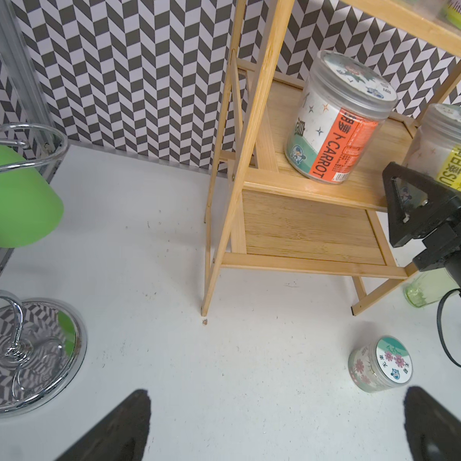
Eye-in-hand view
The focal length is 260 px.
1. Is the carrot seed jar at (333, 119) leftward or rightward of the gripper?
In this image, the carrot seed jar at (333, 119) sits on the gripper's right.
2. What would it take, sideways and vertically, for the arm to point at the yellow-labelled seed jar at (460, 159) (inches)?
Lining the jaws up with the yellow-labelled seed jar at (460, 159) requires a translation of 7.1 inches to the right and 1.9 inches up.
3. In the gripper's own coordinates, how far up or down is the carrot seed jar at (333, 119) from its approach axis (inches)?
The end-effector-frame vertical offset from the gripper line to the carrot seed jar at (333, 119) comes out to 3.2 inches up.
4. how far is the yellow-labelled seed jar at (460, 159) in front of gripper along the direction its pointing
I need it in inches.
The forward distance from the fingertips along the gripper's pointing direction to the yellow-labelled seed jar at (460, 159) is 7.3 inches.
5. How far the fingers are from the small flower-lidded jar at (380, 363) (inches)?
The Euclidean distance from the gripper fingertips to the small flower-lidded jar at (380, 363) is 16.7 inches.
